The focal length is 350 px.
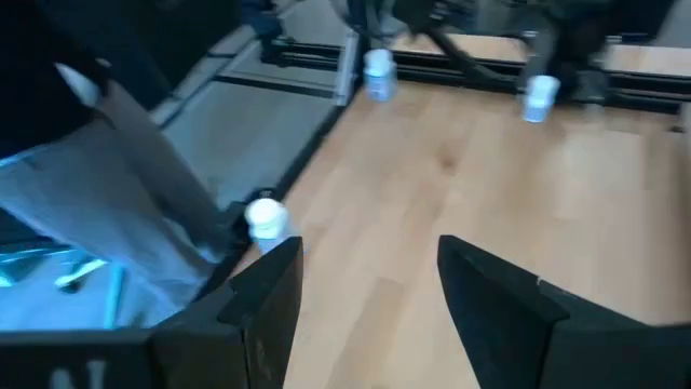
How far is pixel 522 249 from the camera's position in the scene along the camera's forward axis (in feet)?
1.45

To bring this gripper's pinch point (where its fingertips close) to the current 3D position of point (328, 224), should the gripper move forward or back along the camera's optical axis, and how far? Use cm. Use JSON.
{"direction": "forward", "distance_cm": 41.1}

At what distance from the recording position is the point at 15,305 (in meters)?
1.30

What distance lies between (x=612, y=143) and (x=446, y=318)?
0.38m

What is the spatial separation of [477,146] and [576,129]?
0.16 m

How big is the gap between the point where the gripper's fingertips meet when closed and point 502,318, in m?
0.04

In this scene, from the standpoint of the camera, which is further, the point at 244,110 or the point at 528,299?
the point at 244,110

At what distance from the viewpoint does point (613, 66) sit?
2.042 feet

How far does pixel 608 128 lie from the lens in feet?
1.78

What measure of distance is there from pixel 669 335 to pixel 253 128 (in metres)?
2.09

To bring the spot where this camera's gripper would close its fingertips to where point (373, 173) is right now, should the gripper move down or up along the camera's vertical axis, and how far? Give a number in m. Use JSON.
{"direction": "up", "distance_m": 0.049}

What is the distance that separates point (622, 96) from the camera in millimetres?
558

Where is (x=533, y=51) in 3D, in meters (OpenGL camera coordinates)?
(0.331, 0.246, -0.605)

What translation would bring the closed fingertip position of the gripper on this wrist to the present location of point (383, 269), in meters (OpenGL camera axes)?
(0.041, -0.083, -0.348)

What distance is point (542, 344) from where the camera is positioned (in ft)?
0.21

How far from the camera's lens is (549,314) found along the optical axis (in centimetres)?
6.2

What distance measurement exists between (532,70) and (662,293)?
0.39 metres

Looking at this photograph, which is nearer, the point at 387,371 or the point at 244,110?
the point at 387,371

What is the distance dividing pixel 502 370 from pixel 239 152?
1.93 meters

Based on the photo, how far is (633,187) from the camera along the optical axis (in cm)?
46.8

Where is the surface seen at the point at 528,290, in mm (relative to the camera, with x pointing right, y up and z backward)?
(37, -20, -70)

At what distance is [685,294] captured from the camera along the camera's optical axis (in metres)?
0.37

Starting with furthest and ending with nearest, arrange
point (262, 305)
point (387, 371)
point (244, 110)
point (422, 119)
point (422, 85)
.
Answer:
point (244, 110), point (422, 85), point (422, 119), point (387, 371), point (262, 305)

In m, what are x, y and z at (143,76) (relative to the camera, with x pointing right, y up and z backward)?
(-1.369, 0.787, -2.349)

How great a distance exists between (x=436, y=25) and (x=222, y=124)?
1.86 meters

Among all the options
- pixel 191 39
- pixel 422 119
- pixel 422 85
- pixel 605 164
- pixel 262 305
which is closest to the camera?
pixel 262 305

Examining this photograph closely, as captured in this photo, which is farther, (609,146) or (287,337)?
(609,146)
